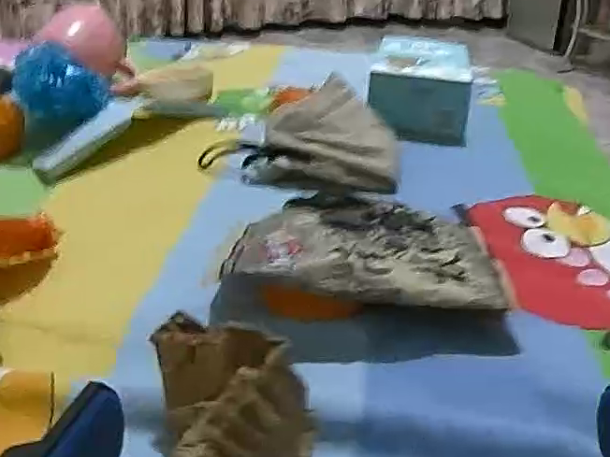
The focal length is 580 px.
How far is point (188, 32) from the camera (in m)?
2.40
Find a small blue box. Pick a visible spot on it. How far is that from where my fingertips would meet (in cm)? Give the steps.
Where the fingertips would meet: pixel (362, 373), depth ~ 12.9 cm
Small blue box: pixel (420, 79), depth ~ 38.5 cm
Ahead = object depth - fingertip depth = 38.5 - 12.9 = 25.6 cm
Right of the fingertips ~ 4.2 cm
Down from the fingertips ~ -12.8 cm
Total distance = sqrt(ahead**2 + right**2 + down**2) = sqrt(25.6**2 + 4.2**2 + (-12.8)**2) = 28.9 cm
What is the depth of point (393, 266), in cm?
21.4
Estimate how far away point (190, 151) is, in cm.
36.2
